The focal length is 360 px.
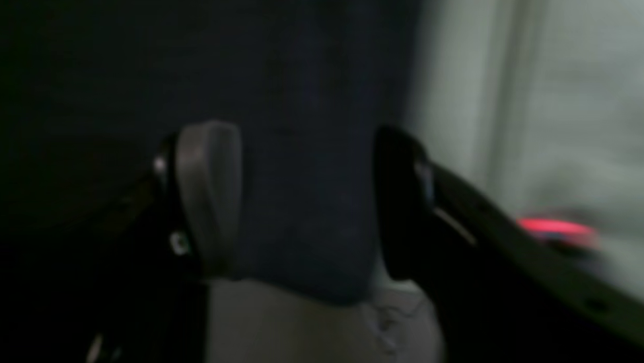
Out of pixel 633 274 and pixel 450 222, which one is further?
pixel 633 274

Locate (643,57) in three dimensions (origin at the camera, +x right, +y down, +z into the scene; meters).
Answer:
(0.163, -0.063, 0.189)

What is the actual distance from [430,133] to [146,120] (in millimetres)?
142

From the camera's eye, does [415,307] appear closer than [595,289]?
No

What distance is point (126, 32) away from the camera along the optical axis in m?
0.176

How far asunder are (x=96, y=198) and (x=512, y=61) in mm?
217

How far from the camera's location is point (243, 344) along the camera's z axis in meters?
0.186

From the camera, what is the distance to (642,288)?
188 mm

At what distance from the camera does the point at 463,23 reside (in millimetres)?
182

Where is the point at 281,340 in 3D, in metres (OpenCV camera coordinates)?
(-0.021, 0.083, 0.188)

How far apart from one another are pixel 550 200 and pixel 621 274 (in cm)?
5.2

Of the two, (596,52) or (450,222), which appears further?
(596,52)

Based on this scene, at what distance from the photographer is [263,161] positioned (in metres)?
0.181

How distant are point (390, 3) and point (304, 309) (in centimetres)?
16.1

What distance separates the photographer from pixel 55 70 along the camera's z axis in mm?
173

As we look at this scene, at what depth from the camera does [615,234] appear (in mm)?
187

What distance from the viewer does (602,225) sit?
0.186 metres

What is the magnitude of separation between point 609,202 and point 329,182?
0.141 m

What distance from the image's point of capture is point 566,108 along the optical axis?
0.185m

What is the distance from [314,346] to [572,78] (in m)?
0.189

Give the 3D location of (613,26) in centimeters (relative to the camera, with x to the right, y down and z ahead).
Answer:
(14.7, -7.8, 18.8)
